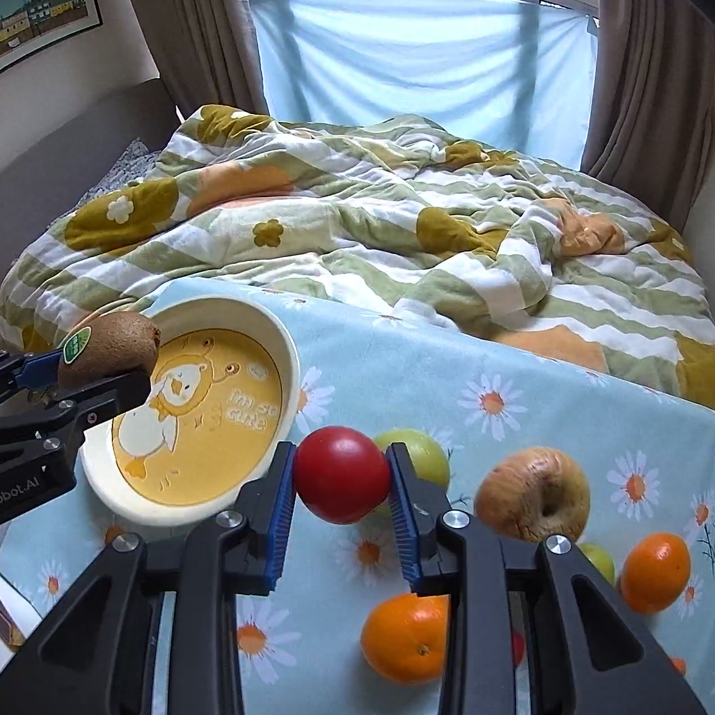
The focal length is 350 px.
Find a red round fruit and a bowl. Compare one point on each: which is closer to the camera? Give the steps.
Red round fruit: at (342, 474), depth ≈ 9.9 cm
Bowl: at (175, 458), depth ≈ 24.1 cm
Depths: 9.9 < 24.1
Closer to the camera: red round fruit
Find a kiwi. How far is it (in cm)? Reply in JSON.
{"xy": [116, 344], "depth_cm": 13.8}
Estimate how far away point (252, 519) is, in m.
0.080
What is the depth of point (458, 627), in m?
0.047
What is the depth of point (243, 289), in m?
0.355
